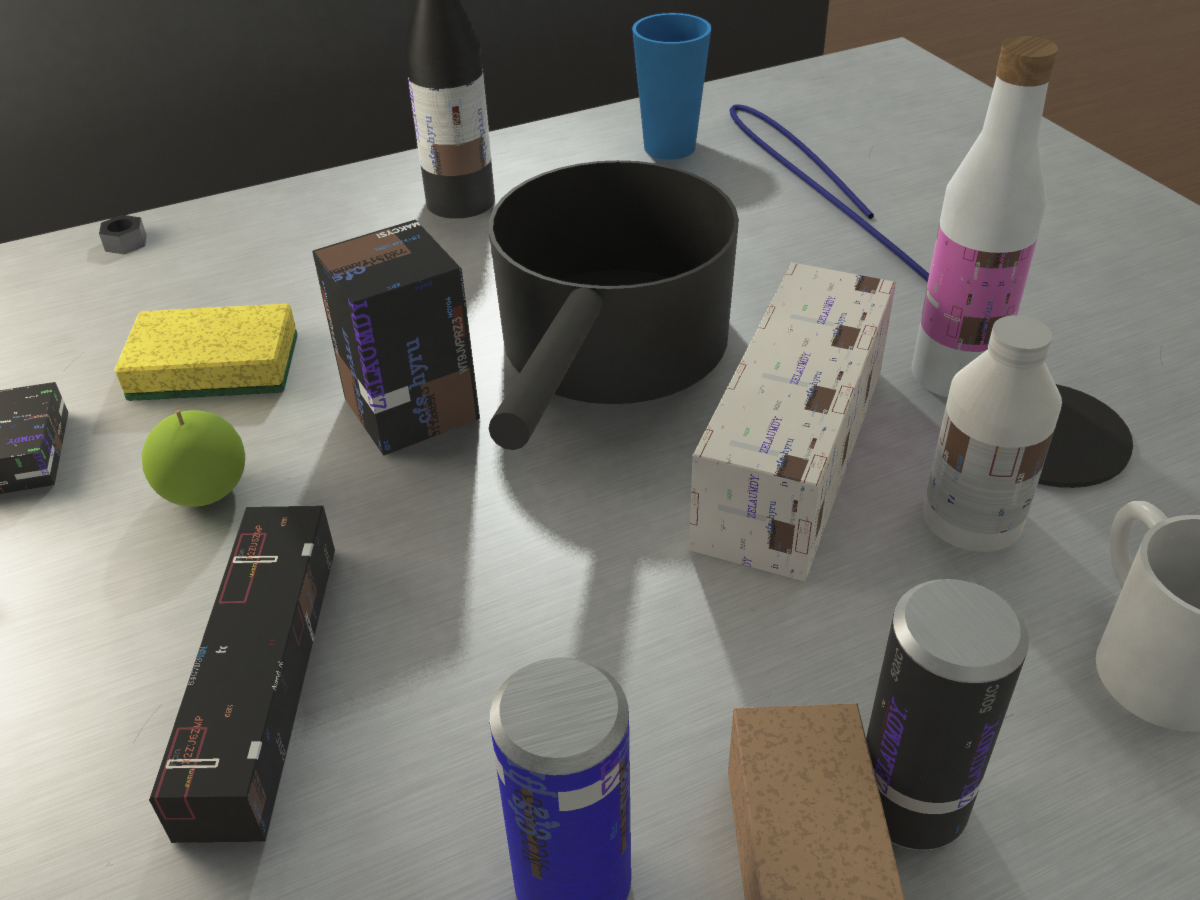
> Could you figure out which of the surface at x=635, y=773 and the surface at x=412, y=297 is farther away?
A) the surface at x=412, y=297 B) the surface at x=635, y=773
A
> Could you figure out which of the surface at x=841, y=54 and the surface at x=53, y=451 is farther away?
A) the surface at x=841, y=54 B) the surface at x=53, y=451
A
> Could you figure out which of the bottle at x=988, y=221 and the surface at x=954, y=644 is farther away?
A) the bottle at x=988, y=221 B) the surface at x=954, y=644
A
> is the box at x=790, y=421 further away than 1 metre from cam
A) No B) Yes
A
